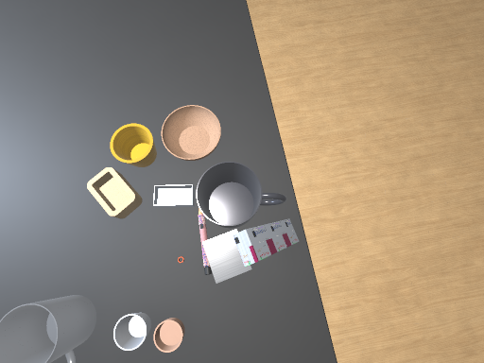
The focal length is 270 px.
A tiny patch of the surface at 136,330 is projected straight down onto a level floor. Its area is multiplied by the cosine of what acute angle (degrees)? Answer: About 1°
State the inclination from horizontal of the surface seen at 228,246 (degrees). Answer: About 0°
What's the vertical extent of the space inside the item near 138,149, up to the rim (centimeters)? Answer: About 5.1 cm
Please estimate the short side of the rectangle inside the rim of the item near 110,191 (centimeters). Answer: About 3.6 cm
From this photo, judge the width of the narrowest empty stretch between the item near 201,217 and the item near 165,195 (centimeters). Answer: About 0.9 cm
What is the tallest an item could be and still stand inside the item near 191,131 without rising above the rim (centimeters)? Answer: About 3.5 cm
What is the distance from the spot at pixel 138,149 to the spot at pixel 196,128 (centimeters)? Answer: About 11.4 cm
